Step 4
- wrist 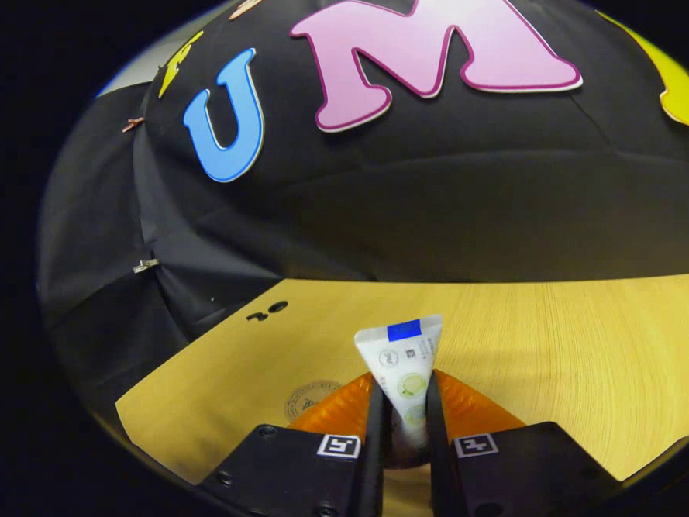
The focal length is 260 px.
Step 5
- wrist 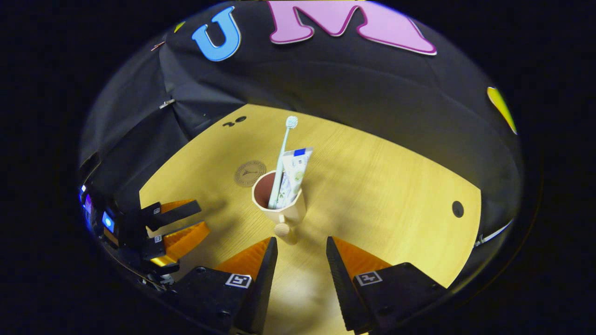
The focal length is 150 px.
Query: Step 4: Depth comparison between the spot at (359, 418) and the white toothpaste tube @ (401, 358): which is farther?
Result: Farther: the white toothpaste tube @ (401, 358)
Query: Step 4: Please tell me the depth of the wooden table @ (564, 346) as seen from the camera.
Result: Maybe 18.1 cm.
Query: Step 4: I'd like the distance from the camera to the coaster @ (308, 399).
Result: 26.5 cm from the camera.
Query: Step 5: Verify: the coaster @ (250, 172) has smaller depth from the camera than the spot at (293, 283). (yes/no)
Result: No.
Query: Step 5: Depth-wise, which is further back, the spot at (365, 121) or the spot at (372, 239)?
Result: The spot at (365, 121) is deeper.
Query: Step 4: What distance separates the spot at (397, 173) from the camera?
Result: About 32.1 cm.
